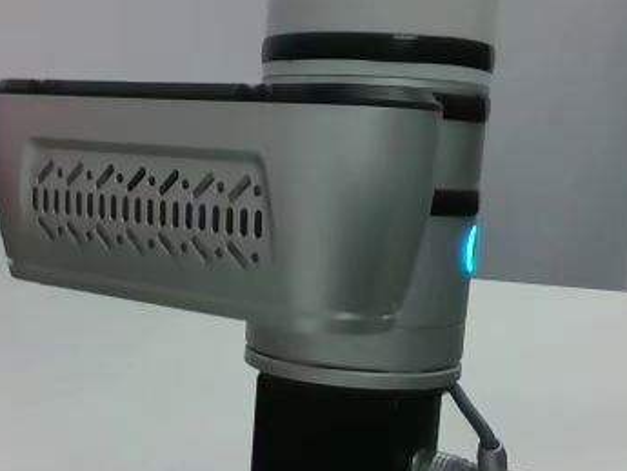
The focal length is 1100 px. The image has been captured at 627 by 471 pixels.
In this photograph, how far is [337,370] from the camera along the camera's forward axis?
238mm

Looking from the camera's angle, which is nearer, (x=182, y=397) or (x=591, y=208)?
(x=182, y=397)

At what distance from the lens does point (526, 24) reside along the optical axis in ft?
2.999

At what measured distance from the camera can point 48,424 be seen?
1.915 feet

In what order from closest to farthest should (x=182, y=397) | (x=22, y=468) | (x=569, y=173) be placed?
(x=22, y=468) → (x=182, y=397) → (x=569, y=173)

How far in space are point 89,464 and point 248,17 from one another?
42.0 centimetres

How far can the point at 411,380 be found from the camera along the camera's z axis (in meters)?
0.241

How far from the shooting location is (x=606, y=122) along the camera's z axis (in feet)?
3.419

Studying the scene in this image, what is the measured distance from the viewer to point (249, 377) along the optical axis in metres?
0.660

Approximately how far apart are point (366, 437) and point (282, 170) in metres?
0.065

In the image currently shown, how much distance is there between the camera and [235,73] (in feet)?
2.833

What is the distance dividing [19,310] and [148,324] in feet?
0.303

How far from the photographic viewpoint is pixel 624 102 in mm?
1058

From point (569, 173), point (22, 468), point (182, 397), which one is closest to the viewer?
point (22, 468)

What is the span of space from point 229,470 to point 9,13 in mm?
466

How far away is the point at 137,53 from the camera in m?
0.863

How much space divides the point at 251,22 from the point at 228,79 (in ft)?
0.150

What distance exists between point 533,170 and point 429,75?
759 mm

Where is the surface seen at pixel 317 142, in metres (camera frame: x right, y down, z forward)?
(0.001, -0.017, 0.213)

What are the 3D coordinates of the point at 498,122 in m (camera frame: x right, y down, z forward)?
(0.147, -0.089, 0.923)

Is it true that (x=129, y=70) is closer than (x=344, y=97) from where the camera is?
No

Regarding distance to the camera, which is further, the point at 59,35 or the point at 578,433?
the point at 59,35

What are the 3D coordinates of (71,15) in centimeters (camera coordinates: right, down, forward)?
(-18.6, -16.9, 85.7)
